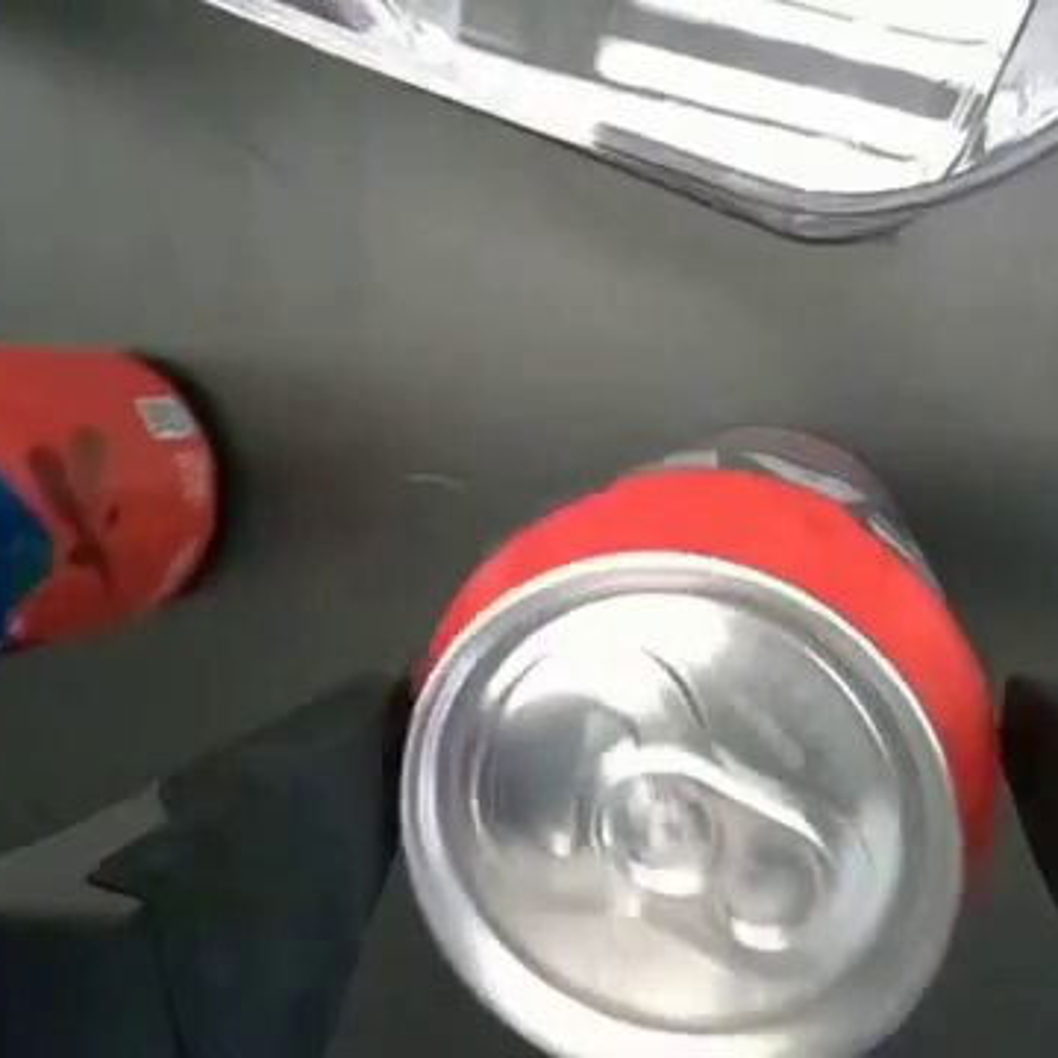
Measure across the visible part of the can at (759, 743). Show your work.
Actual span ~ 5.8 cm
Endpoints: (409, 743), (994, 743)
Apparent span = 994 - 409 = 585 px
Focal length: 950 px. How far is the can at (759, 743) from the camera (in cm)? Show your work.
Depth = focal length * actual span / apparent span = 950 * 5.8 / 585 = 9.4 cm
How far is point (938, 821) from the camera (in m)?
0.087
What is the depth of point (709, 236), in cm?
20.2
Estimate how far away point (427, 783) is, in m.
0.096
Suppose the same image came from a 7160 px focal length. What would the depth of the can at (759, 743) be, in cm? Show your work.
Depth = focal length * actual span / apparent span = 7160 * 5.8 / 585 = 71.0 cm
